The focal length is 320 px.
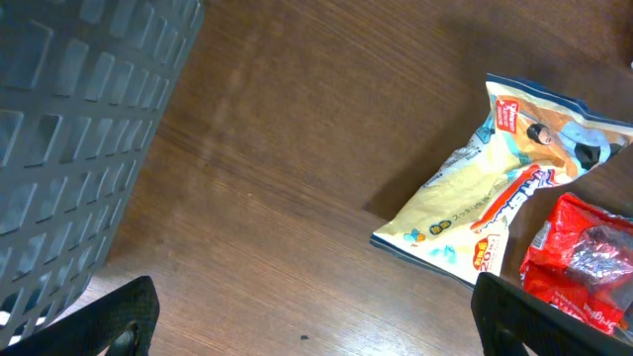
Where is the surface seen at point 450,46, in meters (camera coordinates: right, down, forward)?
(0.130, -0.129, 0.313)

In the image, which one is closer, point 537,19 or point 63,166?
point 63,166

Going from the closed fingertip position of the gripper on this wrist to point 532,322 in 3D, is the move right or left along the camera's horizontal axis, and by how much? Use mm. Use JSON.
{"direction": "right", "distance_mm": 48}

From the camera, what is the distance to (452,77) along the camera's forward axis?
1.035ft

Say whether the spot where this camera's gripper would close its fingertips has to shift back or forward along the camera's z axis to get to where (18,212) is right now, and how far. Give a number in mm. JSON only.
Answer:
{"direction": "forward", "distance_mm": 59}

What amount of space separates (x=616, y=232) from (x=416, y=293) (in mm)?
191

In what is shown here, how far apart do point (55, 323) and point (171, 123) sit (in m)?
0.28

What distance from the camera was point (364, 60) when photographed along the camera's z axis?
312mm

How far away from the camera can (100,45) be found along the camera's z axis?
16.0 centimetres

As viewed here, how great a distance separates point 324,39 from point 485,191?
0.674 ft

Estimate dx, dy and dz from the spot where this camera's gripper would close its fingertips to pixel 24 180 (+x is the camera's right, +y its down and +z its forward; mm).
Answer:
(-136, -33, 53)

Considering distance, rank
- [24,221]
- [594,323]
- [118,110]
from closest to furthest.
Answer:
[24,221] < [118,110] < [594,323]

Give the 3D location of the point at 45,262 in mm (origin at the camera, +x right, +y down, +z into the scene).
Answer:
(-169, 52, 197)

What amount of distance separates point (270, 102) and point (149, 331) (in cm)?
25.2

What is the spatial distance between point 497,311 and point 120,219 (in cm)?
33.4

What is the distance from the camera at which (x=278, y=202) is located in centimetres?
32.4

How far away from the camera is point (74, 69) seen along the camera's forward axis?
14.9cm

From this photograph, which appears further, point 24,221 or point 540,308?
point 24,221

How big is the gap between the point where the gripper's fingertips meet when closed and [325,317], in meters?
0.27

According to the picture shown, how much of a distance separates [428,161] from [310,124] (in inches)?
4.92

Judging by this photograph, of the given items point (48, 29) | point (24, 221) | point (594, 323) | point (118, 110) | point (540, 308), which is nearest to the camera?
point (540, 308)

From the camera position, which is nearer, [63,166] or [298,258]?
[63,166]

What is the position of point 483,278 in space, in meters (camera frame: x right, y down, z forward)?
(0.047, 0.028, 0.091)

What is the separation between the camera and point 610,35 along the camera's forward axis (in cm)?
31.4

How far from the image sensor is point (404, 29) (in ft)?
1.02

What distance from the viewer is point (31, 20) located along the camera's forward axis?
118 millimetres

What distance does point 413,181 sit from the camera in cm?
32.5
